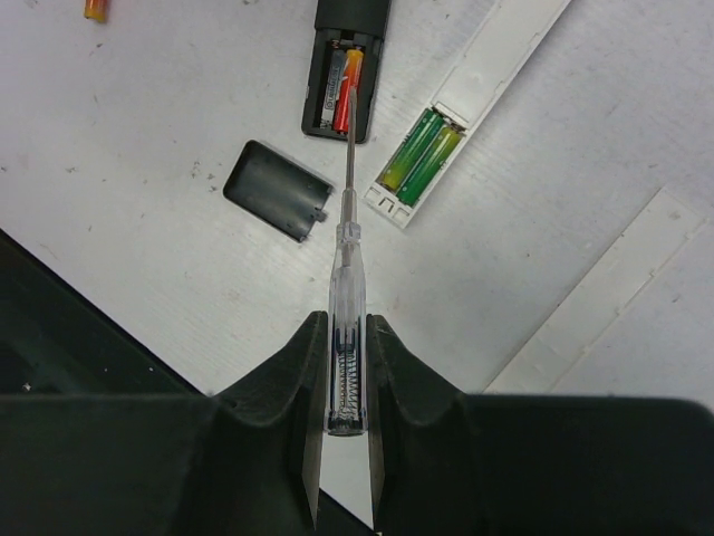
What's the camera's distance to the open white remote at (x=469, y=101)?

The open white remote at (x=469, y=101) sits about 214 millimeters away.

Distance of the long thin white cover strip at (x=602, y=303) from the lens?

236 millimeters, roughly.

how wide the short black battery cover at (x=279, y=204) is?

Approximately 39 millimeters.

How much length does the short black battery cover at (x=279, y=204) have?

61 millimeters.

